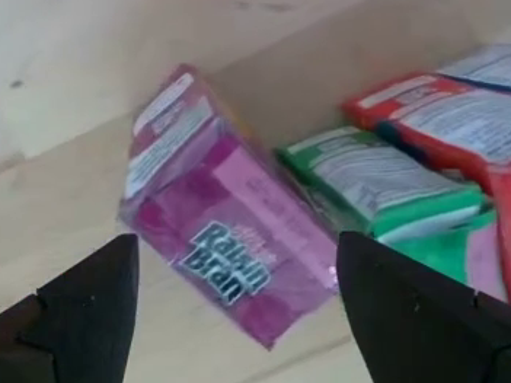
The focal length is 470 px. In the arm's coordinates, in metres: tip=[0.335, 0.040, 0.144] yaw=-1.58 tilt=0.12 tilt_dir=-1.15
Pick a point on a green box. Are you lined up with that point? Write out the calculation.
Green box: pixel (380, 184)
Where the gripper would land: (216, 204)
Gap right in the image ~ 0.064 m
Gap up in the image ~ -0.005 m (as if seen from straight overhead; perspective puts the point's pixel above the landing spot)
Image right, in the arm's axes = (cos(yaw), sin(yaw)) = (cos(-1.58), sin(-1.58)) = (-0.009, -1.000)
Image up, in the arm's axes = (-sin(yaw), cos(yaw)) = (1.000, -0.009)
Move = gap right * image right + gap up * image up = 0.064 * (-0.009, -1.000) + (-0.005) * (1.000, -0.009) = (-0.006, -0.064) m
Target = tip + move = (0.335, 0.040) + (-0.006, -0.064) = (0.329, -0.024) m
Length of the move = sqrt((-0.006)**2 + (-0.064)**2) = 0.064 m
Lined up (within 0.02 m)? 0.064 >= 0.02, so no
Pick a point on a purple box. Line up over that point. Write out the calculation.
Purple box: pixel (227, 235)
Where the gripper would land: (216, 204)
Gap right in the image ~ 0.004 m
Gap up in the image ~ -0.010 m
Image right, in the arm's axes = (cos(yaw), sin(yaw)) = (cos(-1.58), sin(-1.58)) = (-0.009, -1.000)
Image up, in the arm's axes = (-sin(yaw), cos(yaw)) = (1.000, -0.009)
Move = gap right * image right + gap up * image up = 0.004 * (-0.009, -1.000) + (-0.010) * (1.000, -0.009) = (-0.010, -0.004) m
Target = tip + move = (0.335, 0.040) + (-0.010, -0.004) = (0.325, 0.036) m
Length of the move = sqrt((-0.010)**2 + (-0.004)**2) = 0.011 m
Lined up before moving (within 0.02 m)? 0.011 < 0.02, so yes
